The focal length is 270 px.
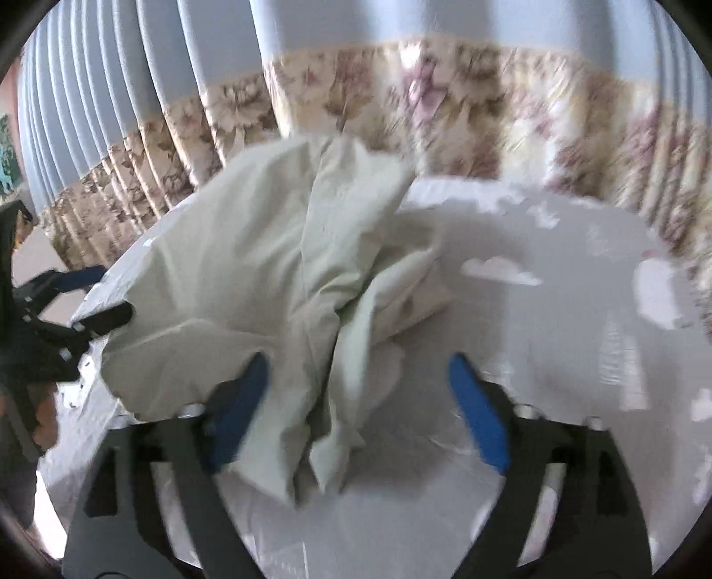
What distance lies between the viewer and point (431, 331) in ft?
0.720

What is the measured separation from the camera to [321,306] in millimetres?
162

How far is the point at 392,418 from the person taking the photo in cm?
17.3

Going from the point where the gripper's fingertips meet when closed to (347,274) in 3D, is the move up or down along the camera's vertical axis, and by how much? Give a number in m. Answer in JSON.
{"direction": "up", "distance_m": 0.043}

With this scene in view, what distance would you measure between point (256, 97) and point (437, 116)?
405 millimetres

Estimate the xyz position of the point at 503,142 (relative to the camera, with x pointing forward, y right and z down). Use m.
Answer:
(0.435, 0.292, -0.283)

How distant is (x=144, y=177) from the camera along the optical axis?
0.588 metres

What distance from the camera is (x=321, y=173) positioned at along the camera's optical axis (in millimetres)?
202

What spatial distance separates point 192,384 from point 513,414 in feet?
0.566

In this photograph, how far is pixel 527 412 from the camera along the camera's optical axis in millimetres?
68

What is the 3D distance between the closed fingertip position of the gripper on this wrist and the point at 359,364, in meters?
0.003

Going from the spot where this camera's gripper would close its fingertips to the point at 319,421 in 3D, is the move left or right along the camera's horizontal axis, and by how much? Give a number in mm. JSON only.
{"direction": "left", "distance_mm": 20}

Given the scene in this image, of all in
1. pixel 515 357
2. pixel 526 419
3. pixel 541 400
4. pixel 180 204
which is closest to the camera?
pixel 526 419

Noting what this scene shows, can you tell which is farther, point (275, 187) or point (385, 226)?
point (275, 187)

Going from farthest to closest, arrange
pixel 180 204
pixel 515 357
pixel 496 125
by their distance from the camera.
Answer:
1. pixel 180 204
2. pixel 496 125
3. pixel 515 357

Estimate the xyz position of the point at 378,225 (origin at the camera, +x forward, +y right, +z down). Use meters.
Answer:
(0.172, 0.014, -0.038)

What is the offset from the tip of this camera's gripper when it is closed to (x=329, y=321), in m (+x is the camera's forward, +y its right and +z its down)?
(0.029, -0.017, -0.016)

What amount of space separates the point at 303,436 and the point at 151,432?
7.8cm

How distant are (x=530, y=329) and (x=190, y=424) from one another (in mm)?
242

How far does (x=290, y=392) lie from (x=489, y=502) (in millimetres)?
143

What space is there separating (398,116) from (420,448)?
1.739 feet

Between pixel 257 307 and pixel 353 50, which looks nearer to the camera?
pixel 257 307

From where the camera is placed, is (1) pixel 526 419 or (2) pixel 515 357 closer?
(1) pixel 526 419

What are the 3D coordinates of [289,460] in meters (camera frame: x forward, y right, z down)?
(0.110, -0.032, 0.084)

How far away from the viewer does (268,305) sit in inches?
6.90

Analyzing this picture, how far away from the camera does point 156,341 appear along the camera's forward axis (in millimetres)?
158

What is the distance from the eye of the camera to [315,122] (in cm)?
44.6
